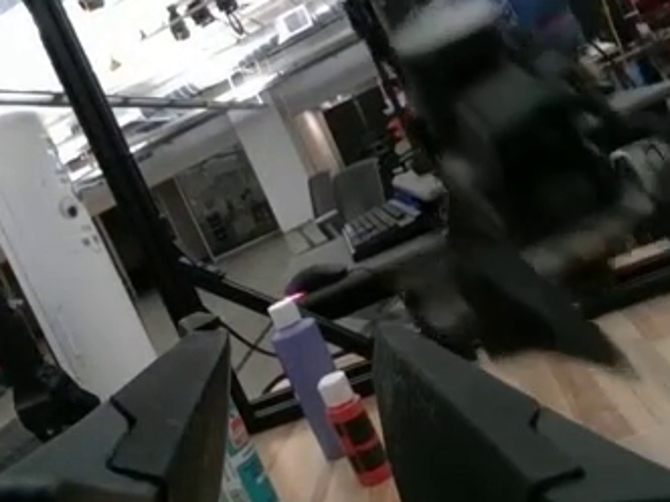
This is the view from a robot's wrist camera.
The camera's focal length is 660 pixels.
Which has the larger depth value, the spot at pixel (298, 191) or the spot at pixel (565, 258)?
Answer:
The spot at pixel (298, 191)
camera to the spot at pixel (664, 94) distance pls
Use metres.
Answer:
1.16 metres
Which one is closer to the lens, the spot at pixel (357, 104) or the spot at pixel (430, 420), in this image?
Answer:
The spot at pixel (430, 420)
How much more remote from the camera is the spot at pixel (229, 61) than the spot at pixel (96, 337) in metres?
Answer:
1.39 metres
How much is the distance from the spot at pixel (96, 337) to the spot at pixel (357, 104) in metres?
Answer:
2.84 metres
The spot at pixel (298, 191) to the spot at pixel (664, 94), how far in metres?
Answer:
4.42 metres
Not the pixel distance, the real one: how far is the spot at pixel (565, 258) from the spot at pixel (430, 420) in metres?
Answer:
0.27 metres
